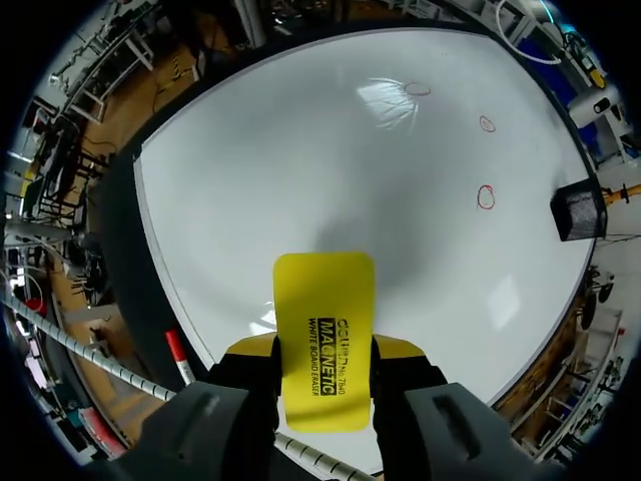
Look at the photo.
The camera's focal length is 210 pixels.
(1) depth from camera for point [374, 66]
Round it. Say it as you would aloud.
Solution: eight inches
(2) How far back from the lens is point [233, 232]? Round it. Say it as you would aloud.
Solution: seven inches
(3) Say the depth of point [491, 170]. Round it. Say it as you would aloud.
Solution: seven inches
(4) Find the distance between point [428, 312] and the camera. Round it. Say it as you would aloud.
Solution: seven inches
